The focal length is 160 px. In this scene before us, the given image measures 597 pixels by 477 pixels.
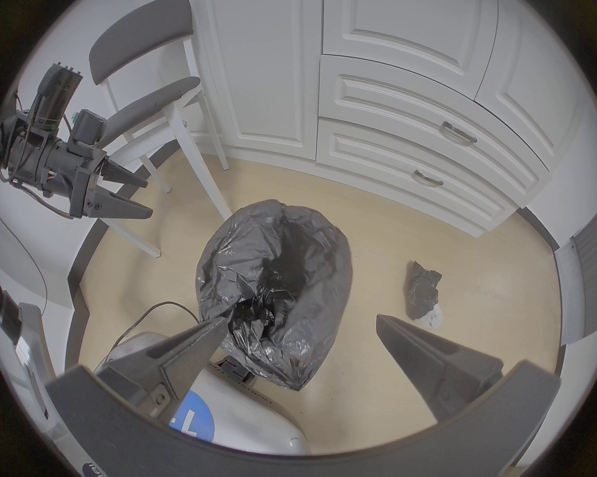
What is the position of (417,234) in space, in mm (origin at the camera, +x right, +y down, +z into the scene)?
(442, -16, 516)

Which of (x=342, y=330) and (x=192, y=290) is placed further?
(x=192, y=290)

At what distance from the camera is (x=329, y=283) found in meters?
0.202

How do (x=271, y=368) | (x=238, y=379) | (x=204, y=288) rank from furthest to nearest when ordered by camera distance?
(x=238, y=379), (x=204, y=288), (x=271, y=368)

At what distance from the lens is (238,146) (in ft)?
2.150

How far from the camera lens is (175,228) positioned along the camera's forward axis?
21.86 inches

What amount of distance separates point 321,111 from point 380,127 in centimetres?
17.7

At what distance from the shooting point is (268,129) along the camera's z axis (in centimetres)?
53.3

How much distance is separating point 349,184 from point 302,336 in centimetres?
60.0

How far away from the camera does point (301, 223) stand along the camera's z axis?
0.833 feet

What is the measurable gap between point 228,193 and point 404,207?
72.4 cm

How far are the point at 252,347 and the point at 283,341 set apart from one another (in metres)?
0.040

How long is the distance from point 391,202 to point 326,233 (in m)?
0.504

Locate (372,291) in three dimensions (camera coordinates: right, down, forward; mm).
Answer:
(215, 152, 431)

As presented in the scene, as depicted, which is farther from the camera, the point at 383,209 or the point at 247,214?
the point at 383,209

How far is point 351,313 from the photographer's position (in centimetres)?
40.7

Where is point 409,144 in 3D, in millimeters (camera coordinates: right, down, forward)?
(325, -277, 374)

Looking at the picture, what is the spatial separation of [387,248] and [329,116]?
452 mm

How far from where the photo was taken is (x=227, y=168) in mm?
709

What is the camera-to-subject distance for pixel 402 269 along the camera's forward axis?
45.8 cm

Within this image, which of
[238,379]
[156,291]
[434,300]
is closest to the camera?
[238,379]

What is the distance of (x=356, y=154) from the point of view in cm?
48.9

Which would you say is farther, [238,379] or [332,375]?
[332,375]
